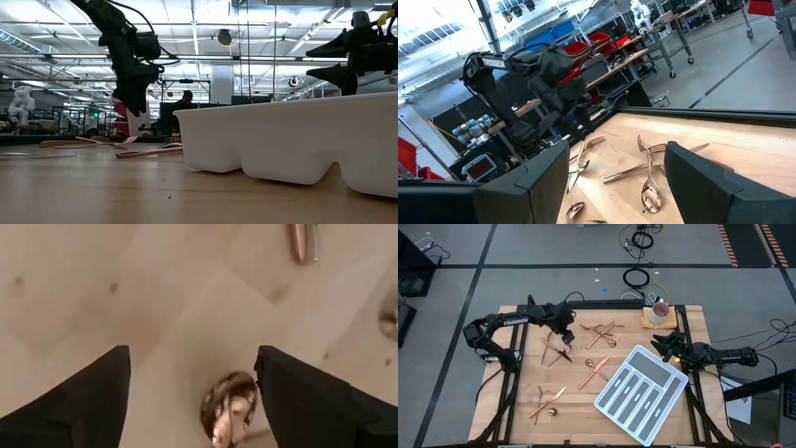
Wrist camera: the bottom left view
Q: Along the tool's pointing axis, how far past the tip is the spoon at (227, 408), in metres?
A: around 0.061 m
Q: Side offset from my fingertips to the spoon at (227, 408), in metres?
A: right: 0.024 m
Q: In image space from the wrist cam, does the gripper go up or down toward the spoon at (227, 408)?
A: down
